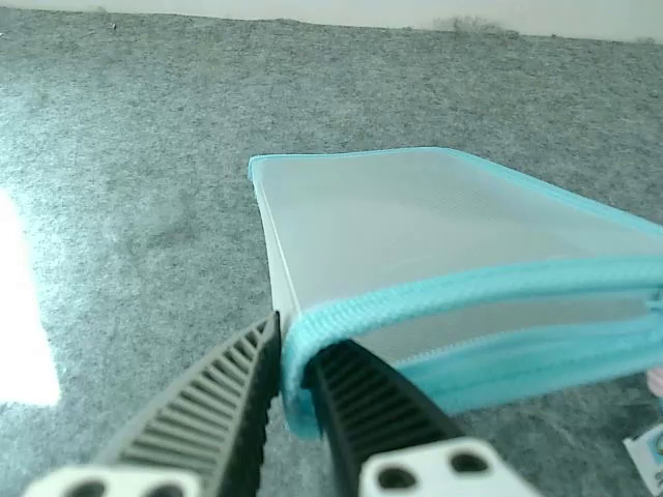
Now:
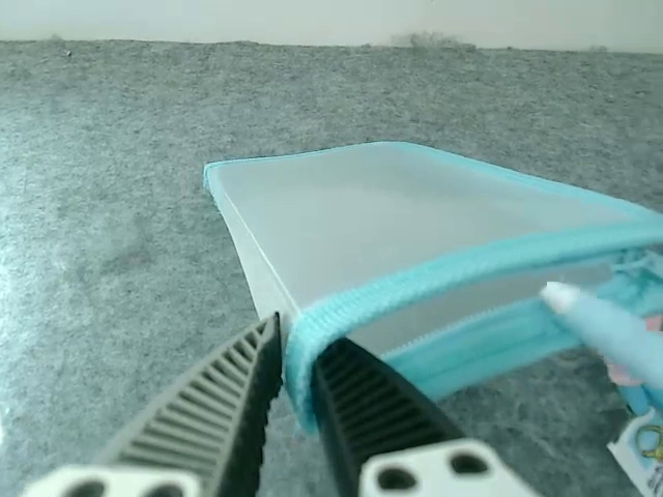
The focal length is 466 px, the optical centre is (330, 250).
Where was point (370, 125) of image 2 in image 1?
[408, 112]
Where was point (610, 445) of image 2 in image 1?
[627, 441]
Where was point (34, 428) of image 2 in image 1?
[89, 387]
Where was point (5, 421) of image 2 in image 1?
[63, 380]
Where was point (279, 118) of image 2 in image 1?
[318, 101]
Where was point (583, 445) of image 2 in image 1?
[601, 436]
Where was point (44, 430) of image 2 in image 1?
[98, 389]
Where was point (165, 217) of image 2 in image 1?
[208, 195]
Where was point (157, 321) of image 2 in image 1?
[201, 295]
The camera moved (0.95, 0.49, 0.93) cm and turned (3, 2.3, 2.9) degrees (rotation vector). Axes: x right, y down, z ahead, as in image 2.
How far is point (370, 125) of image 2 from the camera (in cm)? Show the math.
In image 1: (408, 112)
Lens distortion: small
Without the rotation = (408, 112) rotated by (-3, -2.3, -2.9) degrees = (382, 136)
Shift in x = 382 - 370 = 12 px
Pixels from centre = 382 - 330 = 52 px
Depth = (focal length × move right - pixels from centre × move ahead) / shift = (466 × 0.95 - 52 × 0.93) / 12 = (442.7 - 48.36) / 12 = 394.34 / 12 = 32.9 cm
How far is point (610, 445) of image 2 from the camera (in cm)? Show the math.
In image 1: (627, 441)
Lens distortion: small
Without the rotation = (627, 441) rotated by (-3, -2.3, -2.9) degrees = (617, 450)
Shift in x = 617 - 610 = 7 px, too small to triangulate
Depth by eye ≈ 19.4 cm
